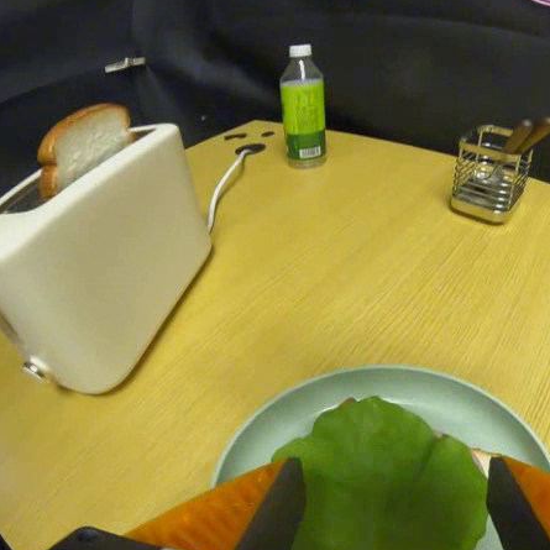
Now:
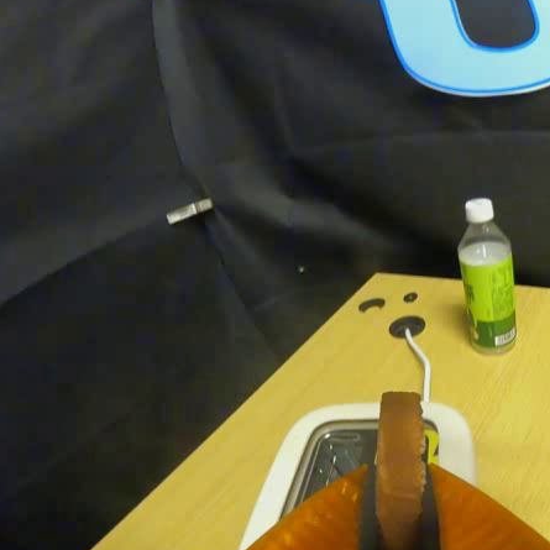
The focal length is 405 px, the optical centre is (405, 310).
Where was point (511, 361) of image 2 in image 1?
[309, 175]
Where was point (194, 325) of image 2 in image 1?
hidden
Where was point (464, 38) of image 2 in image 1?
out of view
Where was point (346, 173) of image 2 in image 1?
[249, 42]
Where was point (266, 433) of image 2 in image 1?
hidden
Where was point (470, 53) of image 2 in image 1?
out of view
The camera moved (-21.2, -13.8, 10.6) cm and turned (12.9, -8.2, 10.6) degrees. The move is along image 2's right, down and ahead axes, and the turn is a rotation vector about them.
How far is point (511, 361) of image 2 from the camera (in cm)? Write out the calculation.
In image 1: (309, 175)
Lens distortion: too large to triangulate
Depth ≈ 47.3 cm
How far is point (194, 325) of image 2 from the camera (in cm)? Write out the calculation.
In image 1: hidden, so can't triangulate
Depth ≈ 76.6 cm
